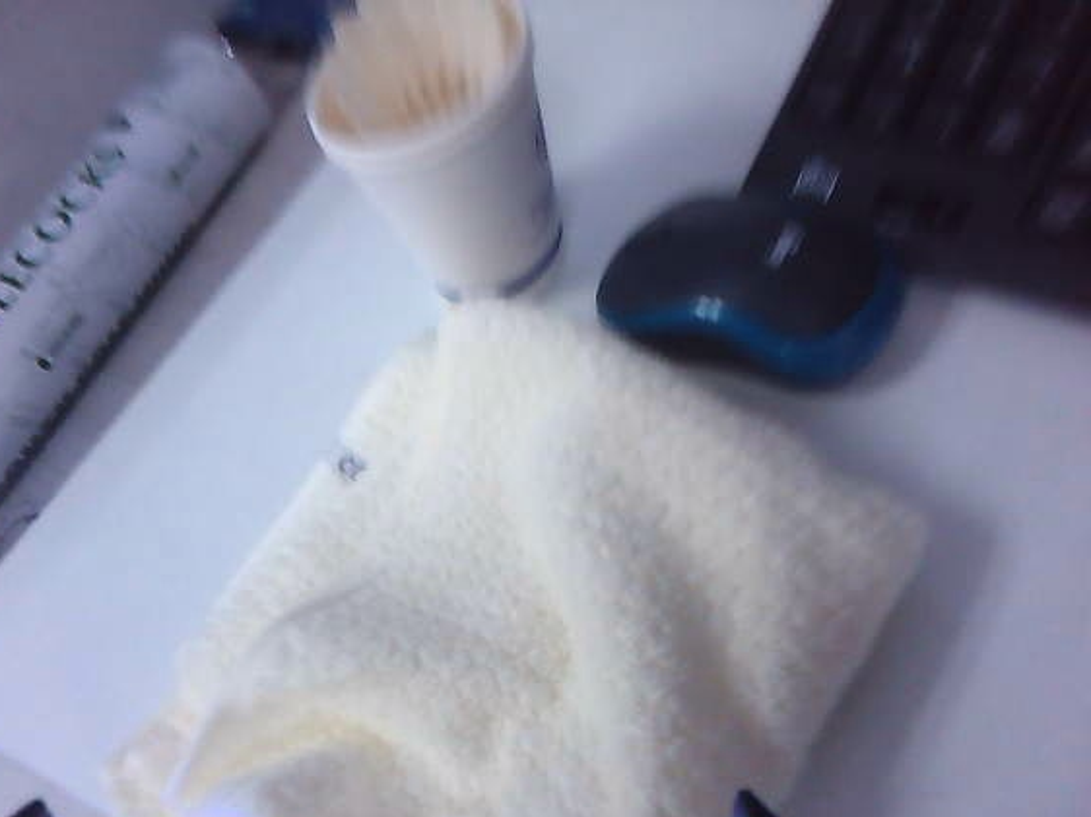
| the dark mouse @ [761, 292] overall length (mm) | 90 |
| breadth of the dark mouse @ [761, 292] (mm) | 57 |
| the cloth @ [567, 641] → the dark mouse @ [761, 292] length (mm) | 124 |
